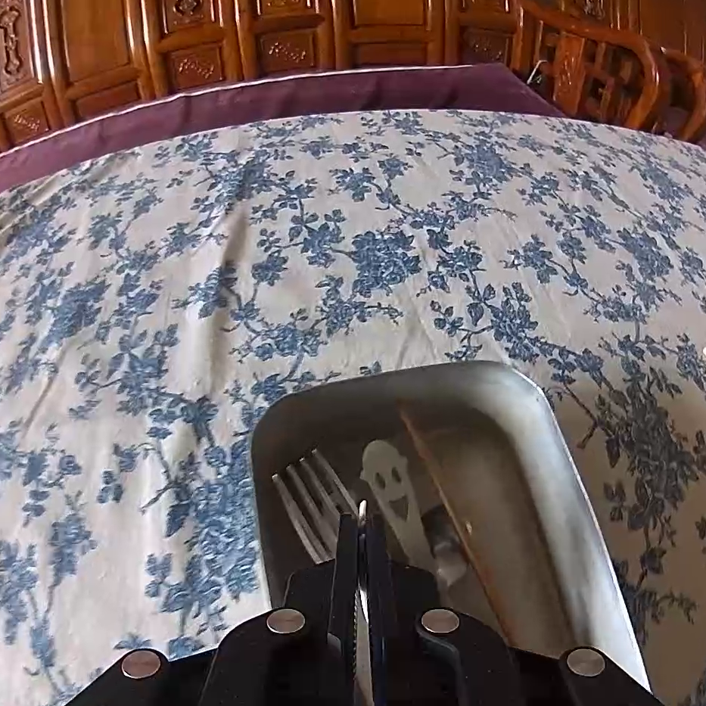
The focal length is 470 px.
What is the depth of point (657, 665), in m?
0.17
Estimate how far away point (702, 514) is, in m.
0.21
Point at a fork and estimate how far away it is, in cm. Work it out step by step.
Pixel: (314, 514)
Endpoints: (291, 522), (346, 489)
Span in the image = sqrt((346 - 291)^2 + (522 - 489)^2) = 64 px
True span: about 2.5 cm
Distance from the camera = focal length * true span / span in the image = 470 * 2.5 / 64 = 18.4 cm
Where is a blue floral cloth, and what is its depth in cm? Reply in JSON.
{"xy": [49, 498], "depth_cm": 21.6}
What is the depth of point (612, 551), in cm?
20.1
